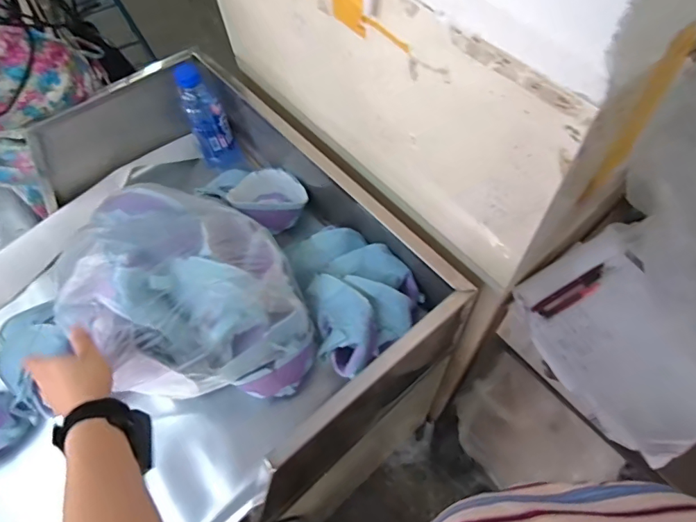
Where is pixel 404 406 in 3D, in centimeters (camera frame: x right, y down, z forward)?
(17.0, 43.1, 128.3)

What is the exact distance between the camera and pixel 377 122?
57.2 centimetres

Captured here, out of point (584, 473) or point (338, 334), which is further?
point (584, 473)

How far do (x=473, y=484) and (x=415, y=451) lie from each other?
185 mm

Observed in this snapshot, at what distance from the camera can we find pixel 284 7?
60.0 centimetres

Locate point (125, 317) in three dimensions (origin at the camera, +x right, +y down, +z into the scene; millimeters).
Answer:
(-261, 67, 544)

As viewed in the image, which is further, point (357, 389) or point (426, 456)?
point (426, 456)

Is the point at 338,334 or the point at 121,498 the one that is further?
the point at 338,334

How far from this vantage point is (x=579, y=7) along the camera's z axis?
0.296 meters

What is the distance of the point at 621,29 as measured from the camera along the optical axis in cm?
28.8

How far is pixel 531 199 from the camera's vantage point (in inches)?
16.77

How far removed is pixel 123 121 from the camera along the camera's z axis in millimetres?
865

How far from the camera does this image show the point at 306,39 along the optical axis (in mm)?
601

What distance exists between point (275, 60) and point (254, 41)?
0.198 ft

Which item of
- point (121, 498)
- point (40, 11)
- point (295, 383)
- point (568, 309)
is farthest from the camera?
point (40, 11)

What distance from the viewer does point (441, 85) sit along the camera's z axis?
0.436 metres

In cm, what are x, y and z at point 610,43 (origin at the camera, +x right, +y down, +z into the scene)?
(18.8, -15.6, 29.6)

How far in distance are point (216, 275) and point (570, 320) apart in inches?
19.14

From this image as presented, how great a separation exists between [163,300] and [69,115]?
1.469 ft

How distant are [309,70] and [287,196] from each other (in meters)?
0.275

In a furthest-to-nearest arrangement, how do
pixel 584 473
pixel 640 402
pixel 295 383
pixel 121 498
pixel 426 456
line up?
pixel 426 456
pixel 584 473
pixel 295 383
pixel 640 402
pixel 121 498

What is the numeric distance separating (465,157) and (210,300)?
0.356m

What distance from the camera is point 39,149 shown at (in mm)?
802
